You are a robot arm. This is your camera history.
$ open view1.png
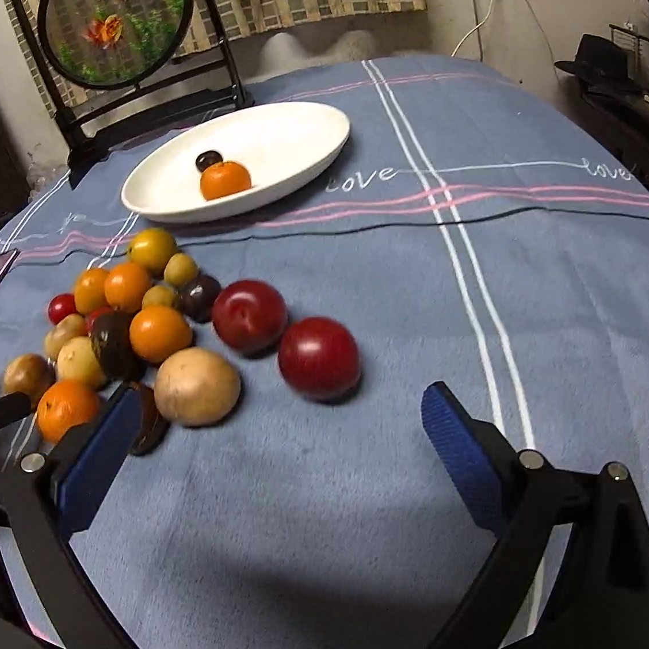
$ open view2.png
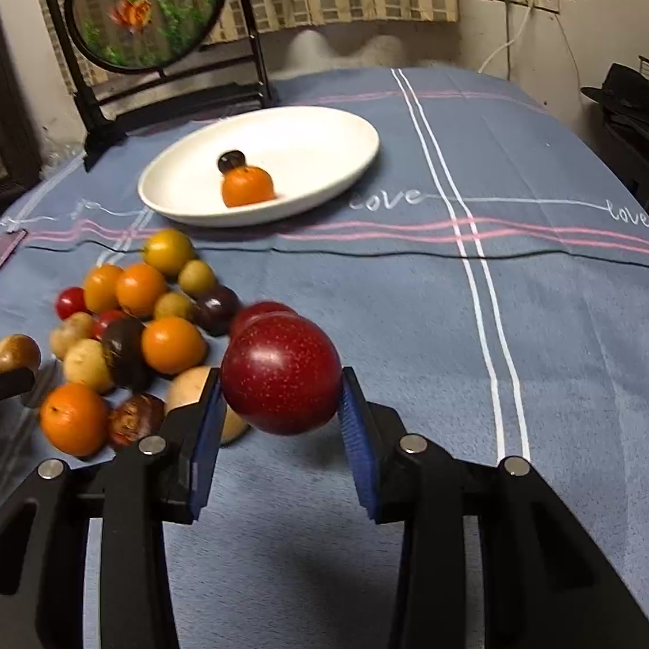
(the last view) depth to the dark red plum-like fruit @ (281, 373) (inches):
3.8
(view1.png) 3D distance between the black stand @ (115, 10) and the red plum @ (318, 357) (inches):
24.5
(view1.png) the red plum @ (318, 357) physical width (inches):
1.5
